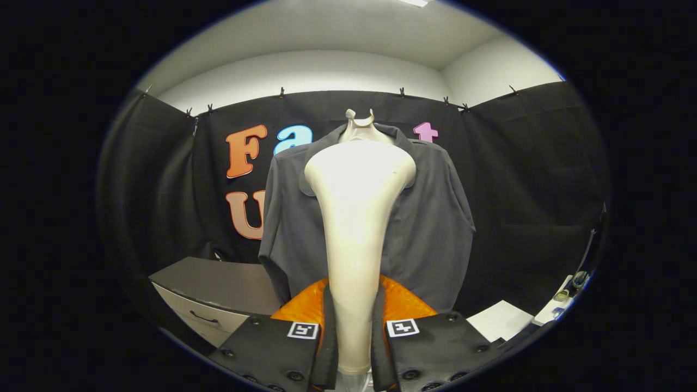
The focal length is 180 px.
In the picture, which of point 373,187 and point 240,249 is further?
point 240,249

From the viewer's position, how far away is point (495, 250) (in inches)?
34.86

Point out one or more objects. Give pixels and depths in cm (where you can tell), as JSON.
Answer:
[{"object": "dark grey shirt", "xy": [429, 228], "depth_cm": 34.4}, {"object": "drawer", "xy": [218, 294], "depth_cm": 31.5}, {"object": "cream-white garment steamer", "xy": [356, 218], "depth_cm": 11.7}, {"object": "white hanger", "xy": [359, 124]}]

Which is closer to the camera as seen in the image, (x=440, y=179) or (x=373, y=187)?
(x=373, y=187)

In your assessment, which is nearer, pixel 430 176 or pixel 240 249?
pixel 430 176

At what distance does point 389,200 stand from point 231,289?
0.520 m

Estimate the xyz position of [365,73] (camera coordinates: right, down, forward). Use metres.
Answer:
(0.102, -1.303, 1.157)

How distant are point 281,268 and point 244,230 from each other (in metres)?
0.863

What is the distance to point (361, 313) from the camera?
0.095 metres

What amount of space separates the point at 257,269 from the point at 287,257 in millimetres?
344

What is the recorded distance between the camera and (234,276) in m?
0.435

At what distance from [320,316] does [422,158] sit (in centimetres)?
37.4

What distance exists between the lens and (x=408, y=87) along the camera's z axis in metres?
1.223

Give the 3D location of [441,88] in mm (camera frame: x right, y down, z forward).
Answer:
(928, -1383, 1311)

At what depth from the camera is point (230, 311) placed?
10.49 inches

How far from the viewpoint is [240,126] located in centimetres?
87.0

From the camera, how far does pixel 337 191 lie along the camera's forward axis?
12.4cm

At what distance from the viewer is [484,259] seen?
3.130ft
